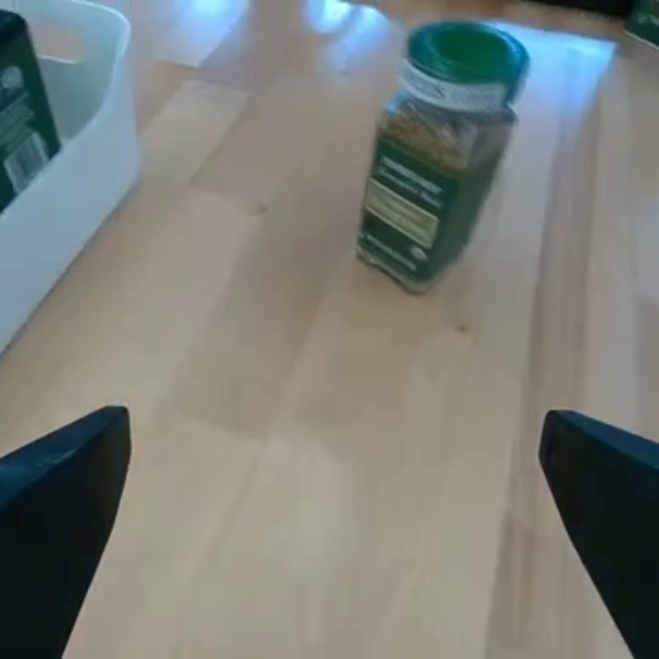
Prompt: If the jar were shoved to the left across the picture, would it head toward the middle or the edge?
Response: the middle

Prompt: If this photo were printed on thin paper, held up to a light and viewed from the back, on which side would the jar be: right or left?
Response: left

